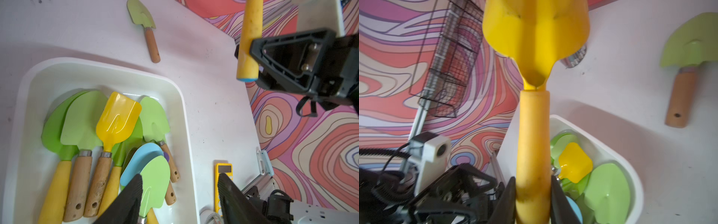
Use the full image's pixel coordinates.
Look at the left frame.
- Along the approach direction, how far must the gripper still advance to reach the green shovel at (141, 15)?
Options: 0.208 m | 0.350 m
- 0.350 m
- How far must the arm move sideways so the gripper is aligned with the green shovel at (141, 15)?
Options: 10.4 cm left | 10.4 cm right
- 10.4 cm left
